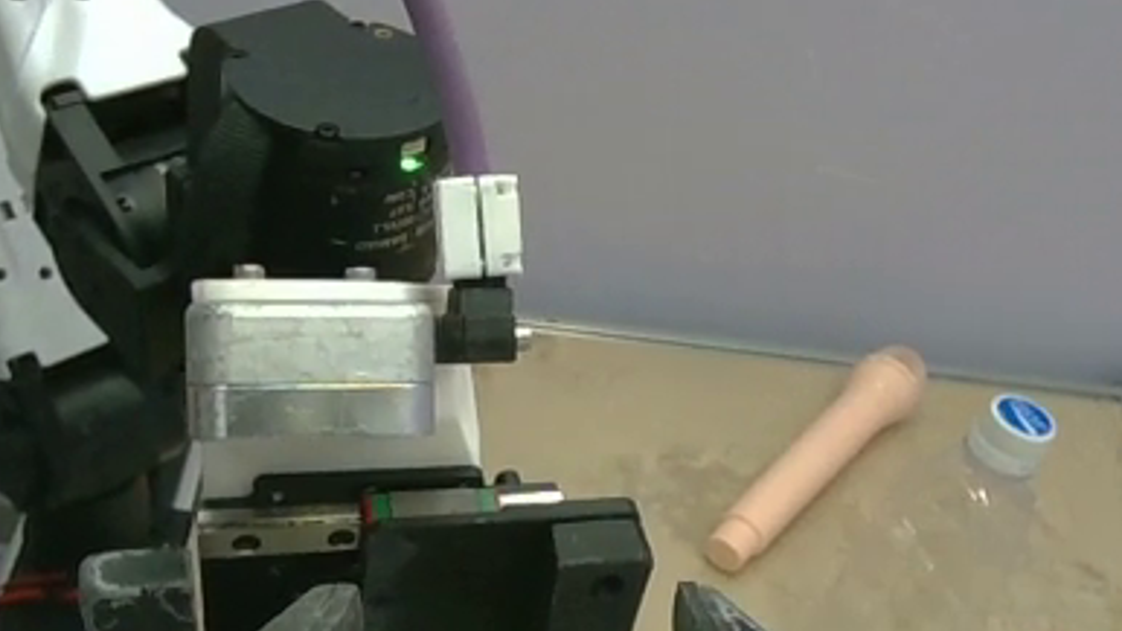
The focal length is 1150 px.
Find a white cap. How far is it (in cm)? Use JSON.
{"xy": [1012, 437], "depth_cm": 48.4}
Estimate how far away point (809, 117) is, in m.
0.755
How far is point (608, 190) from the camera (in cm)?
79.3
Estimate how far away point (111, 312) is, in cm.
33.3
